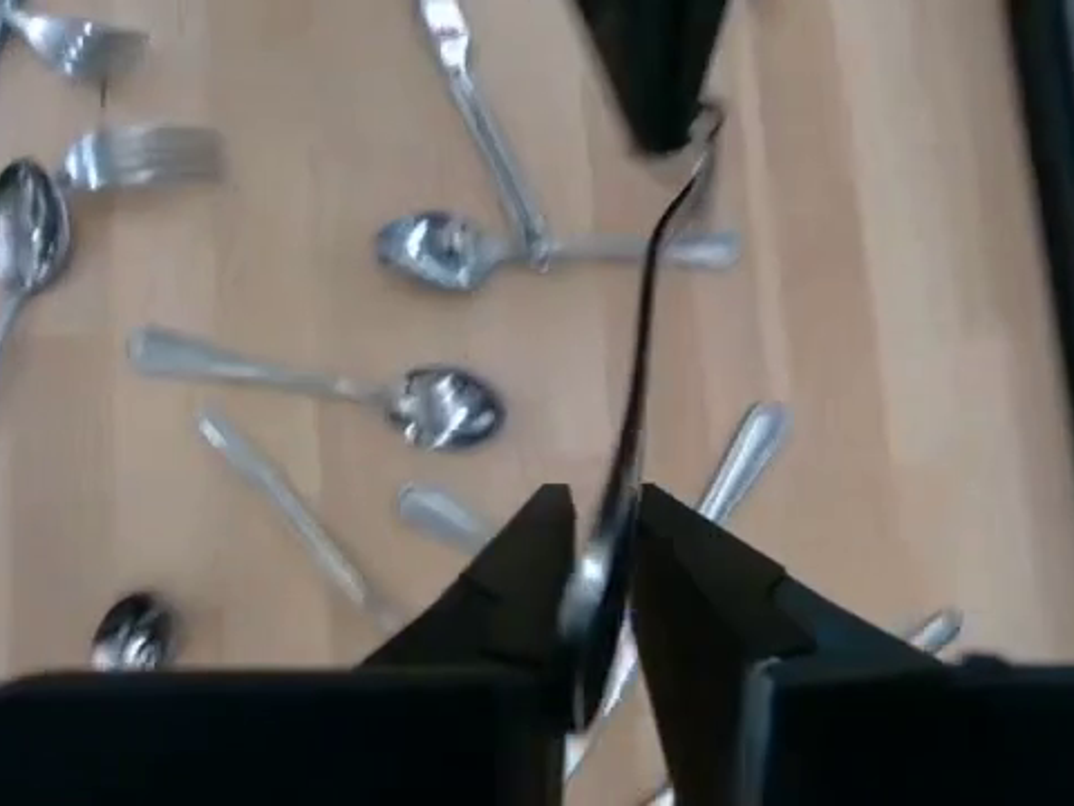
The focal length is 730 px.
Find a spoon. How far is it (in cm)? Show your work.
Pixel: (444, 406)
Edges: (136, 367), (504, 416)
Apparent size = sqrt((504 - 136)^2 + (416 - 367)^2) = 371 px
True size: about 17.6 cm
Depth = focal length * true size / apparent size = 730 * 17.6 / 371 = 34.6 cm
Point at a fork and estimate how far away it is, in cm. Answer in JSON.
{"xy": [124, 157], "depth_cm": 34.2}
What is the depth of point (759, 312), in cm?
37.2
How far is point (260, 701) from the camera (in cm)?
3.4
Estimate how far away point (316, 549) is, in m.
0.337
